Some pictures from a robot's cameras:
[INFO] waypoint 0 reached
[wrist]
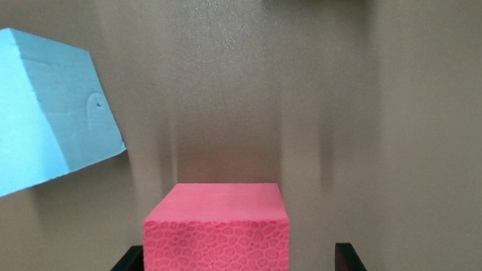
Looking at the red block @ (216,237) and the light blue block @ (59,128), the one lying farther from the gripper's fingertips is the light blue block.
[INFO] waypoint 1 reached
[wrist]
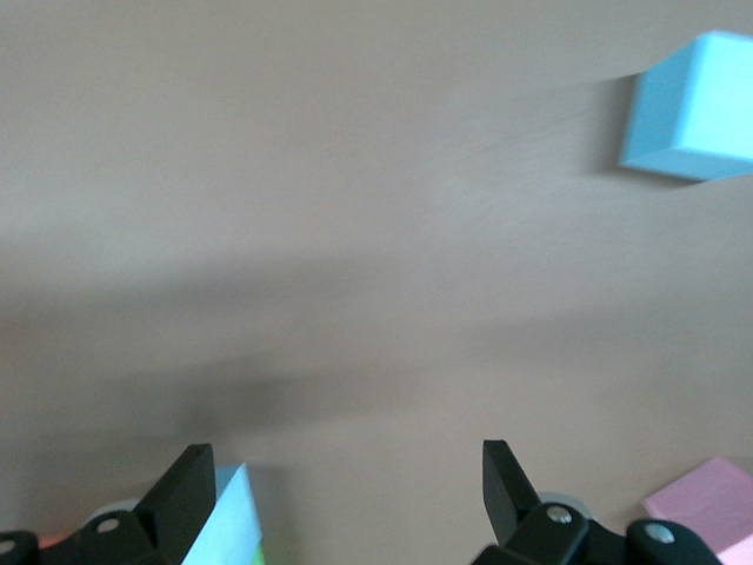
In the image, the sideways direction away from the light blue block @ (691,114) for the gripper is left.
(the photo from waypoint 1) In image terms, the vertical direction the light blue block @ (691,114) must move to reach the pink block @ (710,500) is down.
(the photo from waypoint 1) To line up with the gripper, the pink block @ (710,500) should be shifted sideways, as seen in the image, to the left.
